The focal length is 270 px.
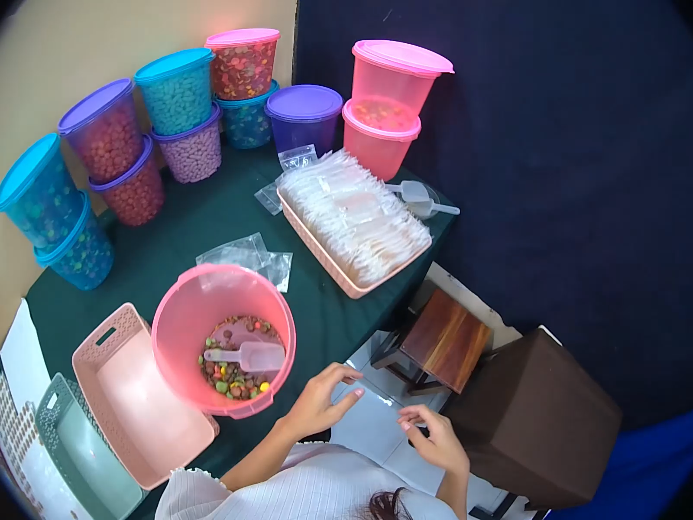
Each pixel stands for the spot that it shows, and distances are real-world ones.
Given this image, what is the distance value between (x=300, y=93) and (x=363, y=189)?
344 mm

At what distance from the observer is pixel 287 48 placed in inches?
29.08

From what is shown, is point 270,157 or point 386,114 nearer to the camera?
point 386,114

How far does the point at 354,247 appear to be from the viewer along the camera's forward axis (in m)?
0.510

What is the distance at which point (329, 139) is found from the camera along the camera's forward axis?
704 millimetres

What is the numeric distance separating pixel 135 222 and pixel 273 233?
1.312ft

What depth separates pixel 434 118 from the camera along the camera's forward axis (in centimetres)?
64.1

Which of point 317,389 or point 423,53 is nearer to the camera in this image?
point 317,389

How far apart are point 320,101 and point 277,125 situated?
137 millimetres

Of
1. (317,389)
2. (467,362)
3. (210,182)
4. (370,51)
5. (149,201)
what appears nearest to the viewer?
(317,389)

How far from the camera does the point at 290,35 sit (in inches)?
27.56

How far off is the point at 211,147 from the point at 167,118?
0.165 metres

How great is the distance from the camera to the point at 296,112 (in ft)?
2.049

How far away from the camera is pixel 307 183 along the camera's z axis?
1.845 ft

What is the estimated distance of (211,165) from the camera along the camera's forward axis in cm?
66.2

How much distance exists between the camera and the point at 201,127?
1.776 feet

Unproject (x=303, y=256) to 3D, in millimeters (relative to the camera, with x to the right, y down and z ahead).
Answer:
(-96, -7, 591)

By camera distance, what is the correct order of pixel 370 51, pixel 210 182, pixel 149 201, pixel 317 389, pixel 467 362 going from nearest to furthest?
pixel 317 389
pixel 370 51
pixel 149 201
pixel 210 182
pixel 467 362

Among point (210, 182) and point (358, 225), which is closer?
point (358, 225)

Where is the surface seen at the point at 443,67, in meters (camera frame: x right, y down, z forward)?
(0.207, -0.407, 0.427)

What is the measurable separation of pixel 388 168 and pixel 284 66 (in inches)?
23.28

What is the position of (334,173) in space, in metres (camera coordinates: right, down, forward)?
(-0.026, -0.195, 0.582)

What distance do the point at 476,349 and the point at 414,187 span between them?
0.630m
